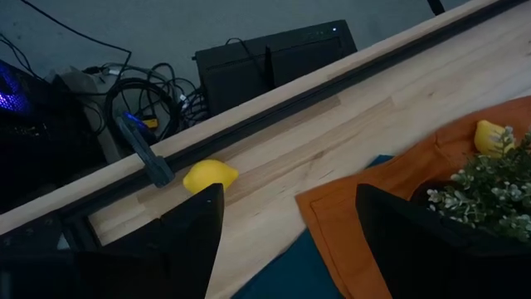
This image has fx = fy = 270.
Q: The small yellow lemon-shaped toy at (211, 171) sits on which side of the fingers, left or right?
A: left
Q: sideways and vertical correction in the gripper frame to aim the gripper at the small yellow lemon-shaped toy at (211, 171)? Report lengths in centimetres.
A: 7.4 left, 6.8 down
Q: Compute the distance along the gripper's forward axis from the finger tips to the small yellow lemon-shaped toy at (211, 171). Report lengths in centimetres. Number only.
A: 18.0
